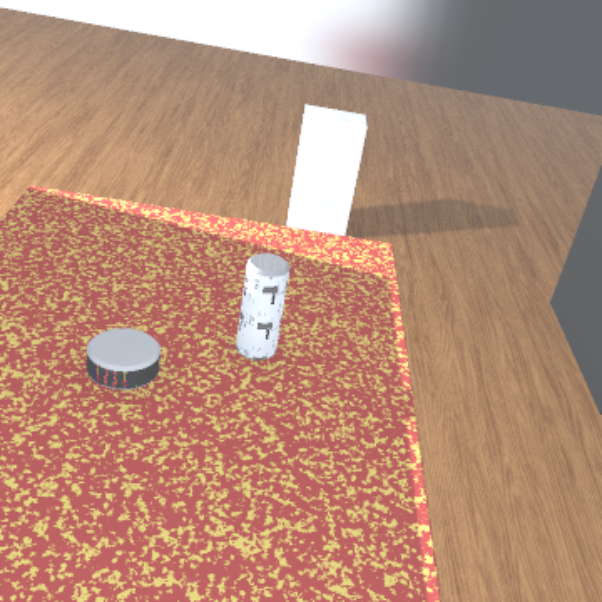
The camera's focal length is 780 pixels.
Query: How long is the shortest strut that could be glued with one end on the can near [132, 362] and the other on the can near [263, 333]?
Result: roughly 0.105 m
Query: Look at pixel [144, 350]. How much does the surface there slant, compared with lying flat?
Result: roughly 1°
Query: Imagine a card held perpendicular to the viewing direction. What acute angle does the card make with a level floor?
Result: roughly 59°
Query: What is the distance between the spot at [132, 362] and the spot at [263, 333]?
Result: roughly 0.167 m
